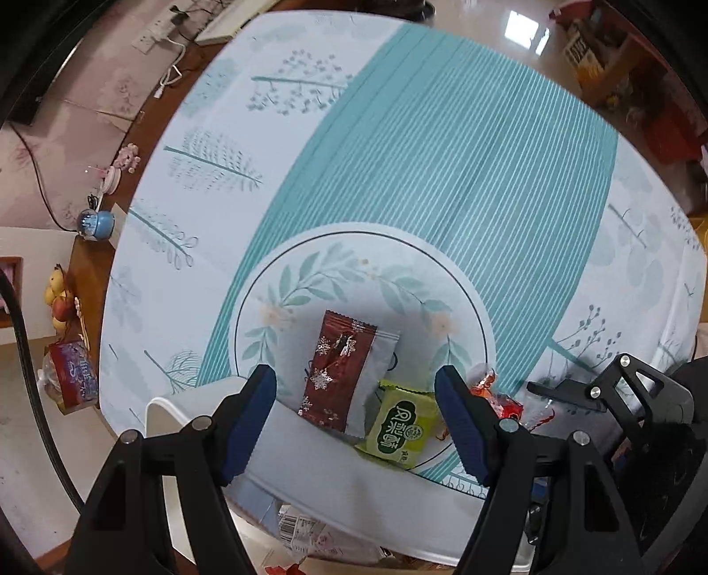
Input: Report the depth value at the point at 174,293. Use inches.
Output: ~8.6 in
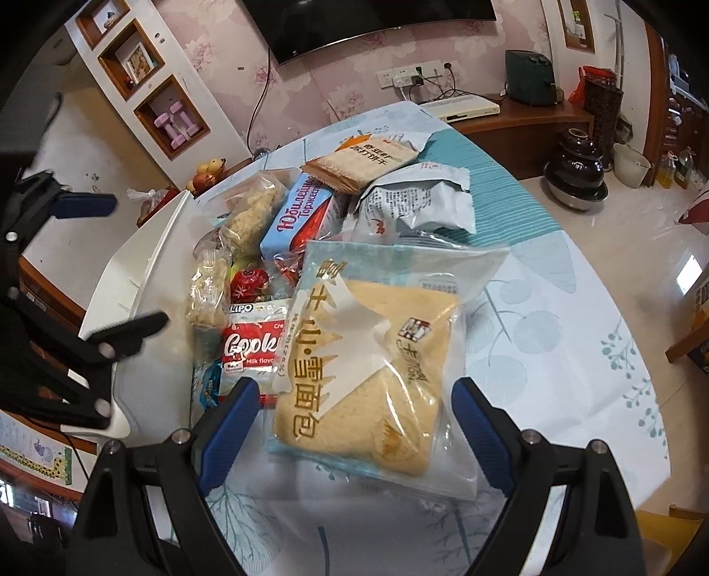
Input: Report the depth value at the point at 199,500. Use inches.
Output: ~1.8 in
